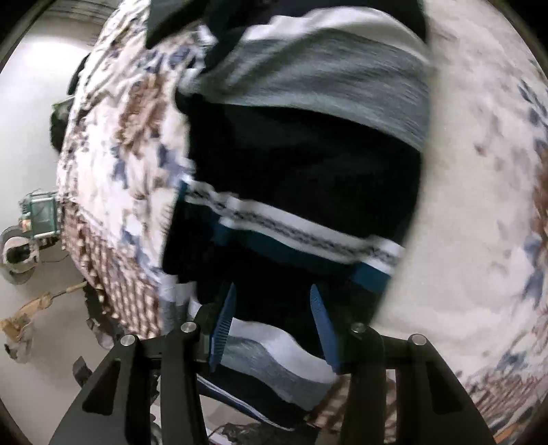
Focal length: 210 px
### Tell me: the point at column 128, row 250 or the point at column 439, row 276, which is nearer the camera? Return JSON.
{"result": "point at column 439, row 276"}

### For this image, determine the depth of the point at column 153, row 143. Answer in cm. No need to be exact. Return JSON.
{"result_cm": 24}

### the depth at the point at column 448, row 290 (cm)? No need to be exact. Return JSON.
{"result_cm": 14}

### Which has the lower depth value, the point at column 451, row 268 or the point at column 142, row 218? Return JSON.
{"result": "point at column 451, row 268"}

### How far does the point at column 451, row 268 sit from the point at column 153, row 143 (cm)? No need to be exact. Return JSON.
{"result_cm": 38}

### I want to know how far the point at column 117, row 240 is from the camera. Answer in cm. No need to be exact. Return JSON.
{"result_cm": 31}

